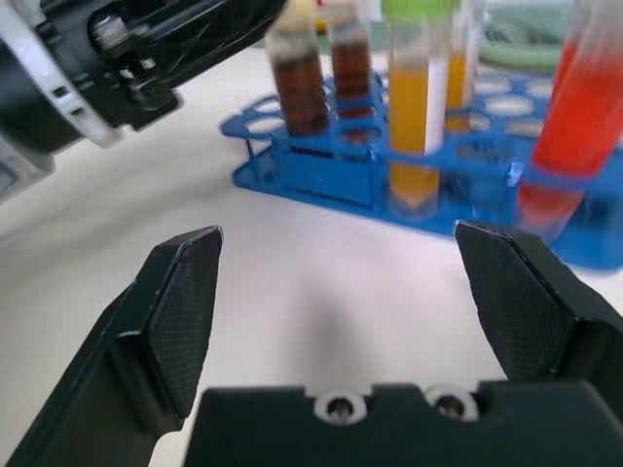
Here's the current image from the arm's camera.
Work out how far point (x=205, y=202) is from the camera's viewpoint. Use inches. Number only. 10.5
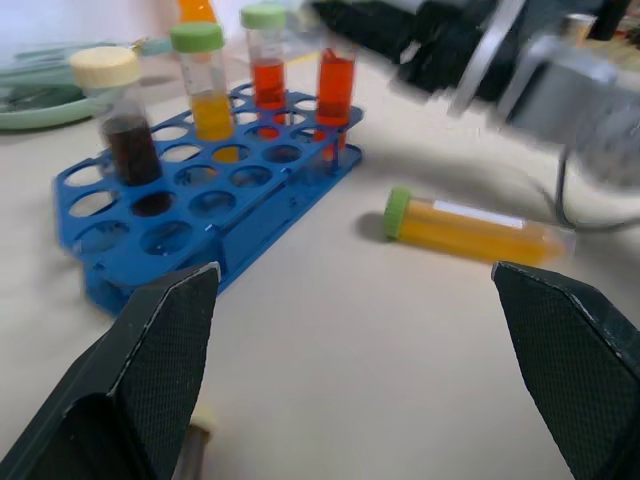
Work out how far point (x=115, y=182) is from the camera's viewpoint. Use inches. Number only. 10.1
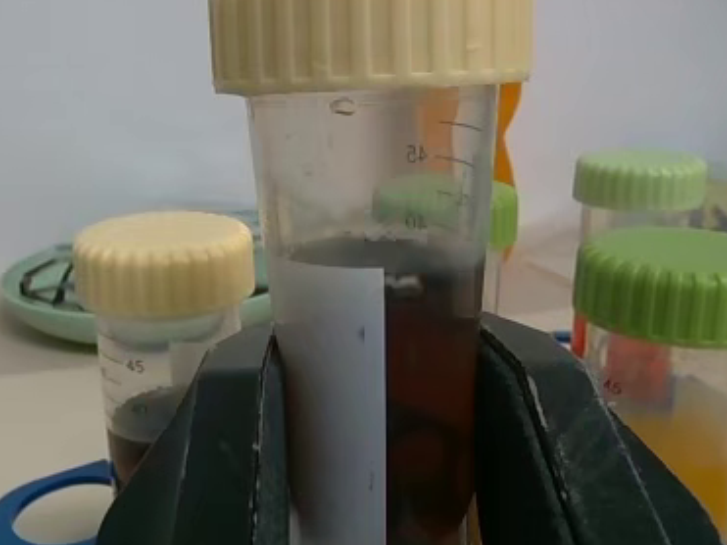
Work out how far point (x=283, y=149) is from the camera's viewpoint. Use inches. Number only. 3.2
